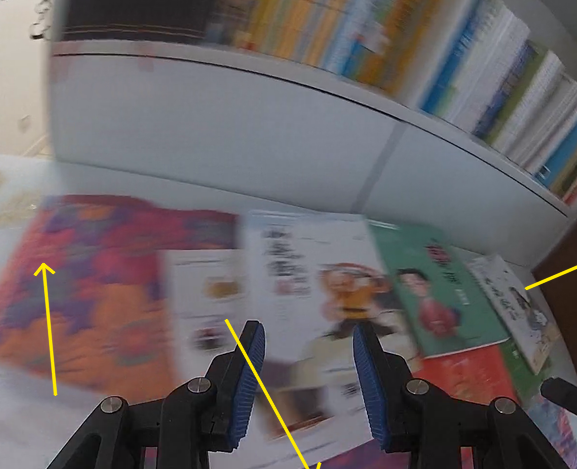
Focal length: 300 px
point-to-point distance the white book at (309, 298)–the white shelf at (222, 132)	23 centimeters
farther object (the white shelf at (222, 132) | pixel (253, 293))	The white shelf at (222, 132)
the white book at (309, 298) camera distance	29 centimeters
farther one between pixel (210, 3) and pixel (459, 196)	Pixel (459, 196)
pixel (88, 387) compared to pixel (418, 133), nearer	Pixel (88, 387)
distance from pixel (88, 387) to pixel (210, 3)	40 centimeters
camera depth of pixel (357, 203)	44 centimeters
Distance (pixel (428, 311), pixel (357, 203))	20 centimeters
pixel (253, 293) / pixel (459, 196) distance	36 centimeters
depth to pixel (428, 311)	30 centimeters
